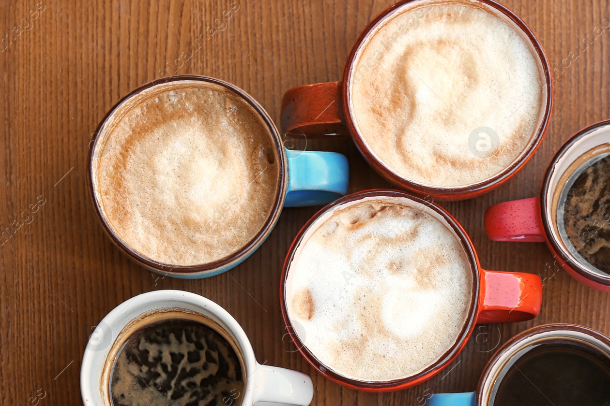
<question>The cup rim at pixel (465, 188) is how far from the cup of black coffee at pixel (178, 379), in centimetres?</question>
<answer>18.3 centimetres</answer>
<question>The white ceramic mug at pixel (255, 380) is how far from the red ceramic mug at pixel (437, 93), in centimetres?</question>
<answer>17.7 centimetres</answer>
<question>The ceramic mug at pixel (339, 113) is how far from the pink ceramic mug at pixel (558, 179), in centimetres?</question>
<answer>12.4 centimetres</answer>
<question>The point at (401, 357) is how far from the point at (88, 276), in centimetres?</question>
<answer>18.8 centimetres</answer>
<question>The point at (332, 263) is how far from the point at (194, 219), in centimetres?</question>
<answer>7.6 centimetres</answer>
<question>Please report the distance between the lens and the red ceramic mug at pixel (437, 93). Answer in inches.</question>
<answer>19.7 inches</answer>
